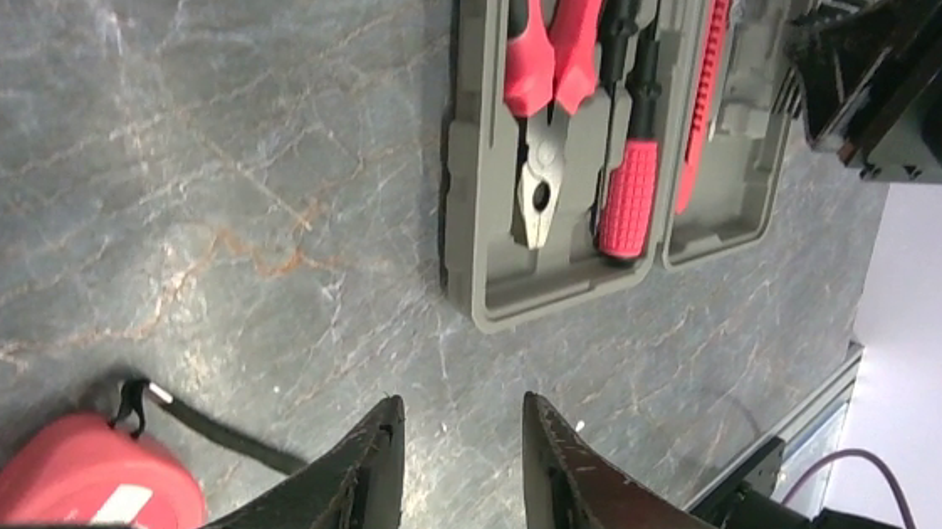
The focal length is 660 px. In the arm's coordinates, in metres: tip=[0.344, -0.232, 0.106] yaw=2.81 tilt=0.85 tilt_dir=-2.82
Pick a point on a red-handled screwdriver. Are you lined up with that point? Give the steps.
Red-handled screwdriver: pixel (633, 183)
Spot straight below the gripper: (266, 302)
Error right in the picture ≈ 0.166 m
Error up in the picture ≈ 0.022 m
Picture right, in the arm's axes = (cos(yaw), sin(yaw)) = (cos(2.81), sin(2.81)) = (-0.946, 0.326)
Picture up, in the arm's axes = (-sin(yaw), cos(yaw)) = (-0.326, -0.946)
Move = error right · picture right + error up · picture up = 0.166 · (-0.946, 0.326) + 0.022 · (-0.326, -0.946) = (-0.164, 0.033) m
Goal = tip + move = (0.344, -0.232) + (-0.164, 0.033) = (0.180, -0.199) m
Distance to move = √((-0.164)² + 0.033²) = 0.167 m
Lined up (within 0.02 m)? 0.167 ≥ 0.02, so no
